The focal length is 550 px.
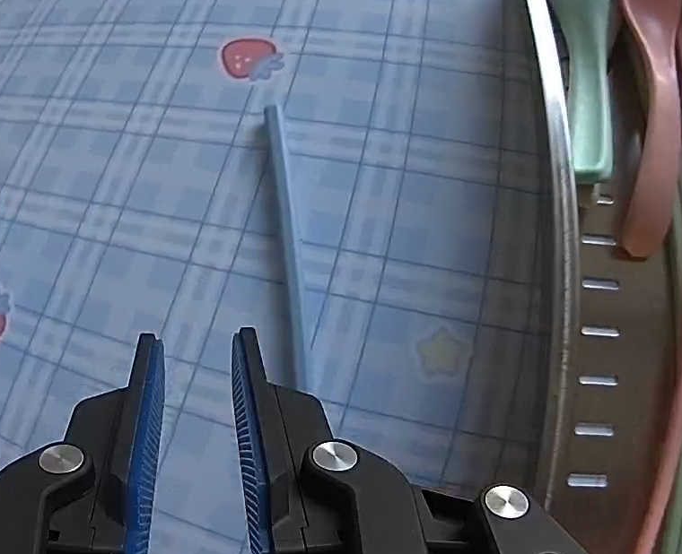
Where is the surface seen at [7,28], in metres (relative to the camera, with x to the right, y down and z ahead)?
(-0.186, -0.144, 0.254)

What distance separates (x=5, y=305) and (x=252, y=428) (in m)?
0.152

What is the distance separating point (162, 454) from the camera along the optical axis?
16.7 cm

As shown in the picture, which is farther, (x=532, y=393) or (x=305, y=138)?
(x=305, y=138)

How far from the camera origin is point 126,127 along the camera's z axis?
21.6 centimetres

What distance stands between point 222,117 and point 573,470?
0.598 ft

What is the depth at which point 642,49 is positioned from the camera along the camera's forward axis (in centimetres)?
18.1

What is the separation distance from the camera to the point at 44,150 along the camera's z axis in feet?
0.709

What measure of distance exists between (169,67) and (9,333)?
135 mm

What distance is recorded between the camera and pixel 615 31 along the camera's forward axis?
0.193 metres

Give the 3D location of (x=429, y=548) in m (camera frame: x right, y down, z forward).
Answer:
(0.015, 0.040, 0.075)

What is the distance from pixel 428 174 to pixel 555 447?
108 mm

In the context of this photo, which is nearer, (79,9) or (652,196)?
(652,196)

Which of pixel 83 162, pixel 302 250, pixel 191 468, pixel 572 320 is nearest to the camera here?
pixel 572 320

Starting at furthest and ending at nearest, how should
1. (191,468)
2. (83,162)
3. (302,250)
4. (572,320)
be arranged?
1. (83,162)
2. (302,250)
3. (191,468)
4. (572,320)

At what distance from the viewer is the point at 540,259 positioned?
0.593 feet

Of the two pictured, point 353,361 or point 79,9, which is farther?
point 79,9

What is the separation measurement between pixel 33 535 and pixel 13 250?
0.176m

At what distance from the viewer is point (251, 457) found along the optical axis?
8.7 cm

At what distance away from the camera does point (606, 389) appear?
0.163 meters

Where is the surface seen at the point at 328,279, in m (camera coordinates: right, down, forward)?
(-0.004, 0.001, 0.184)

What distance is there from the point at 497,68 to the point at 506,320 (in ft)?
0.337

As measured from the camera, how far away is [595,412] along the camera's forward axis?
161 millimetres
